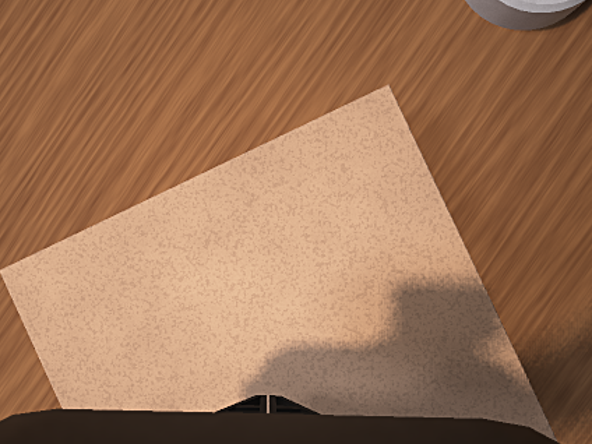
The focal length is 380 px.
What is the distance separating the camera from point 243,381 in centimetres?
17.1

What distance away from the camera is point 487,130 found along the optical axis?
26.4cm

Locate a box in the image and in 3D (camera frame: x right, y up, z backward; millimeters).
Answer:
(281, 289), at (-7, -33, -176)

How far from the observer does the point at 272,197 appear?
0.594ft

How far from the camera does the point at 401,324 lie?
0.582 feet

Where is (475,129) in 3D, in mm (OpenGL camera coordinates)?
(114, 57, -264)

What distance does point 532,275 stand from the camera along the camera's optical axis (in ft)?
0.84

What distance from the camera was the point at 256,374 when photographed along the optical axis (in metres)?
0.17

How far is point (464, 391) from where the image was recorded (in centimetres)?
17.5

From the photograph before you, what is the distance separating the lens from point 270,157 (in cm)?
18.3

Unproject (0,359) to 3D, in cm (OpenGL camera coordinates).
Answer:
(-19.9, -9.3, -23.1)
